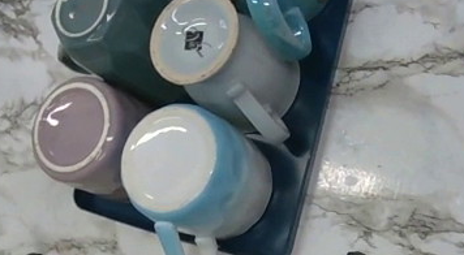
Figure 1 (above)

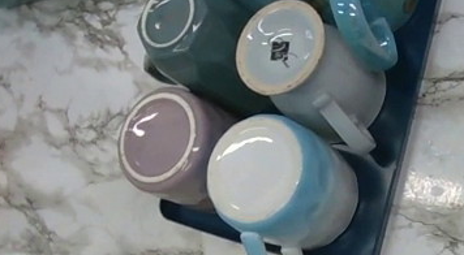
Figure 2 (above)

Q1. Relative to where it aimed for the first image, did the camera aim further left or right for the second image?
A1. left

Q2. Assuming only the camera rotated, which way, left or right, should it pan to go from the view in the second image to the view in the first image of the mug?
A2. right

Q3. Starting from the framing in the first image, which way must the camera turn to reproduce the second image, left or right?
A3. left

